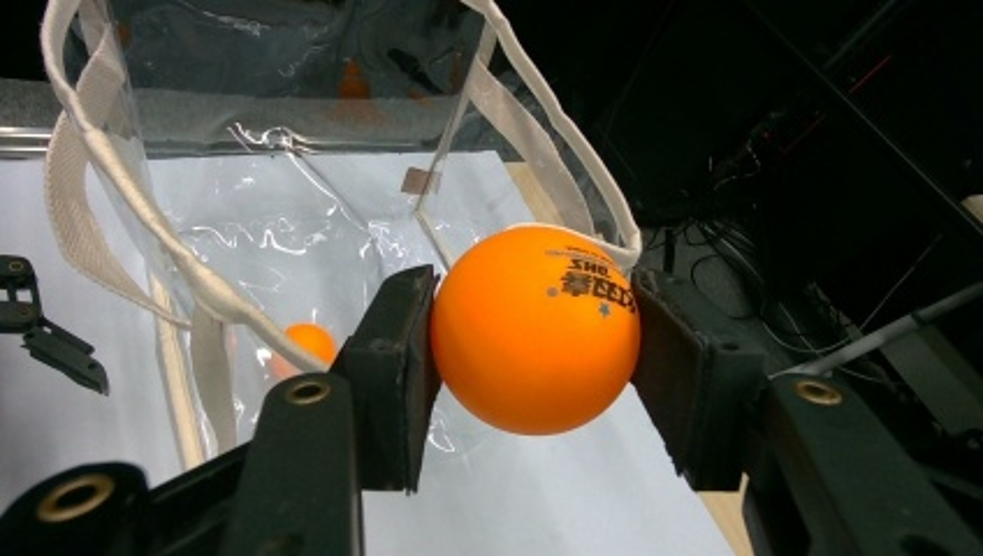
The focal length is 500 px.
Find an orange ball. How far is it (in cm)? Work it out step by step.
Position in the image: (534, 318)
Edges: (432, 331), (638, 331)
Apparent size = 638 - 432 = 206 px
True size ≈ 3.7 cm
Depth = focal length · true size / apparent size = 500 · 3.7 / 206 = 9.0 cm
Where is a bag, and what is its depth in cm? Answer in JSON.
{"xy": [316, 140], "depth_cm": 40.9}
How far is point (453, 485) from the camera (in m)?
0.344
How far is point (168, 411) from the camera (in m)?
0.305
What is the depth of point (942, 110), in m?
1.267
